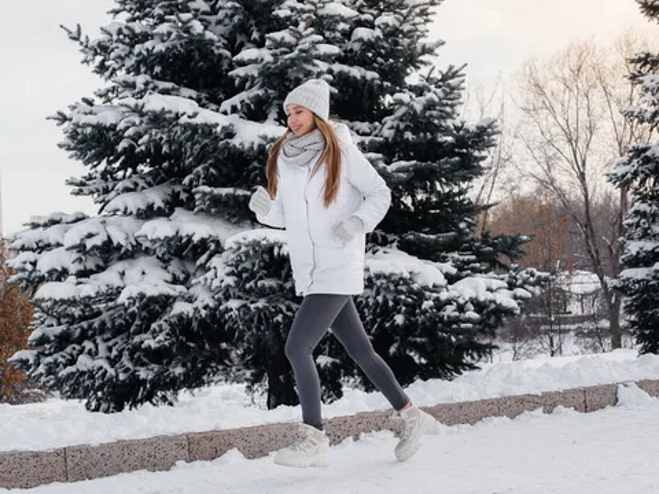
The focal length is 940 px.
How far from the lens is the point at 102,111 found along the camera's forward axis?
893 cm

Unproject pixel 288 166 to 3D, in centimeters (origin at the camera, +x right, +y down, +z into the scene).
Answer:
(-21, -41, 485)

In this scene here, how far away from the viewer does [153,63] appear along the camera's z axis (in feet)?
30.8

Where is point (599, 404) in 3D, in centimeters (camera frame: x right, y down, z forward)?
(195, 114, 686)

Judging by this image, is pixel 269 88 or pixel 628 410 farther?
pixel 269 88

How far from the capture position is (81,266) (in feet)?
28.6

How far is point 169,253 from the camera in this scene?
8.88 metres

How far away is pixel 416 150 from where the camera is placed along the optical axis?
9.39 m

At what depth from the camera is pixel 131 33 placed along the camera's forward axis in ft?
30.5

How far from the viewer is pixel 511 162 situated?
1408 inches

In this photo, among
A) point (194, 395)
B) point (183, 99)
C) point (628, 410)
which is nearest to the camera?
point (628, 410)

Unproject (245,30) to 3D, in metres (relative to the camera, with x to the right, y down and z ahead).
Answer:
(-0.87, -2.22, 9.66)

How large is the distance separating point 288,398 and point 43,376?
8.04 ft

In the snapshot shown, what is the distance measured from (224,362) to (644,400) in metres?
4.08

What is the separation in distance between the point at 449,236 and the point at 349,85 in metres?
1.89

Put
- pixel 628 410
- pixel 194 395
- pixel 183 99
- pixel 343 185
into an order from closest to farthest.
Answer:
pixel 343 185 < pixel 628 410 < pixel 183 99 < pixel 194 395

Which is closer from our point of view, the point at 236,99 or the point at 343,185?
the point at 343,185

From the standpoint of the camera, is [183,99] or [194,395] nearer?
[183,99]

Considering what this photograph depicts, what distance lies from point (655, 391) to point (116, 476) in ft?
14.0

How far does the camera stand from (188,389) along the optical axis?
9251 millimetres

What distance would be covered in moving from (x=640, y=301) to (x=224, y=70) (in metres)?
6.69

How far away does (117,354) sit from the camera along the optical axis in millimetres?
8925

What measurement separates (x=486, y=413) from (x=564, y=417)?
1.77ft
